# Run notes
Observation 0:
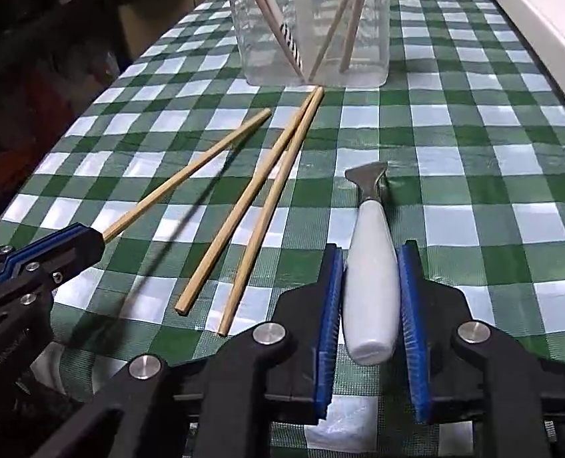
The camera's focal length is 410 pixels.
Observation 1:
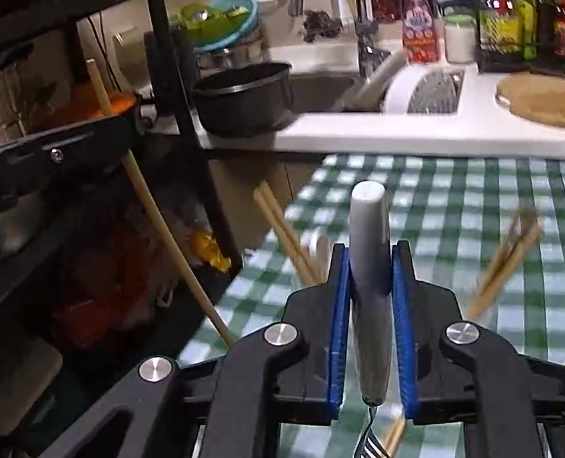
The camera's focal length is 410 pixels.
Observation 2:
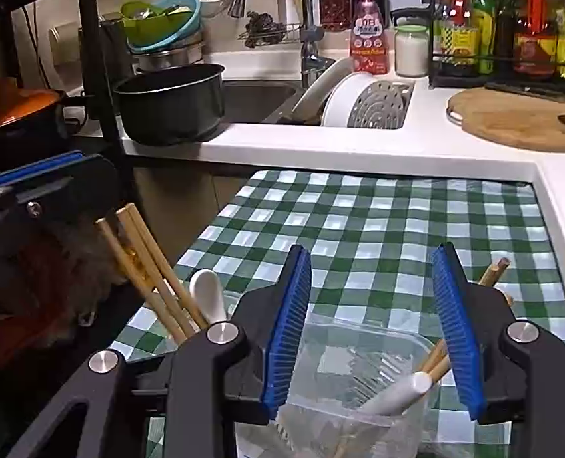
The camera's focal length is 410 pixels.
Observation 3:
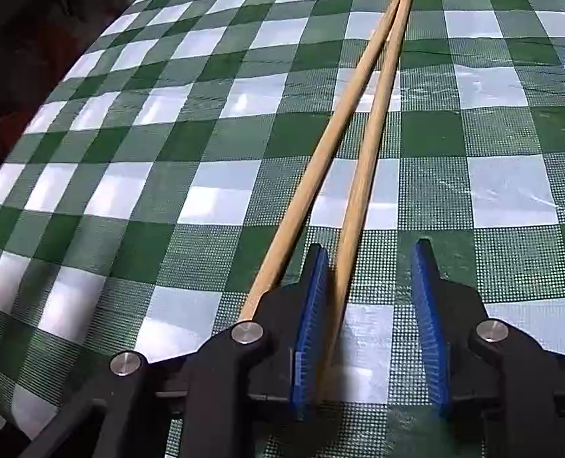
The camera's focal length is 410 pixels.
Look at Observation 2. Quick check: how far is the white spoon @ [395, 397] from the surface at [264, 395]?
4.9in
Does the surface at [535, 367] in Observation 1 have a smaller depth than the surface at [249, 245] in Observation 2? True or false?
true
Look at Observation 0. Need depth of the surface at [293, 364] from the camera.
3.2in
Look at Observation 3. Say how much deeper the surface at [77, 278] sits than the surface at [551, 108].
0.9in
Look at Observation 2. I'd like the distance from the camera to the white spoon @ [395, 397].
7.0in
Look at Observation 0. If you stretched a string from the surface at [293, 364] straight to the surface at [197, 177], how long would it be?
9.3in
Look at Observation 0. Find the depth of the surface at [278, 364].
3.2in
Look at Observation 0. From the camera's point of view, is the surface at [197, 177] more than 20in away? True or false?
false
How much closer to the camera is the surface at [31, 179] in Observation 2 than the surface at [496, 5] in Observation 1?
26.9in
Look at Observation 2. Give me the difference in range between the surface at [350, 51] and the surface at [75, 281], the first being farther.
7.2in
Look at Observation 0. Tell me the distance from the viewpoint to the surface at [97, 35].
34.2in
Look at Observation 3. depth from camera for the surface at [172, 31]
10.6in
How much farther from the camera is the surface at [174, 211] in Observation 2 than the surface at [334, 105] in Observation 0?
22.1in
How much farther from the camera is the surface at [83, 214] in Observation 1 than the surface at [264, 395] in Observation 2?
26.0in
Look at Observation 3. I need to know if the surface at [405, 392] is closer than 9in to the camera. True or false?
true
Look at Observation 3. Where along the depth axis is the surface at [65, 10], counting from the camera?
28.2in
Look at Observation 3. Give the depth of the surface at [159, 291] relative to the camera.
5.9in
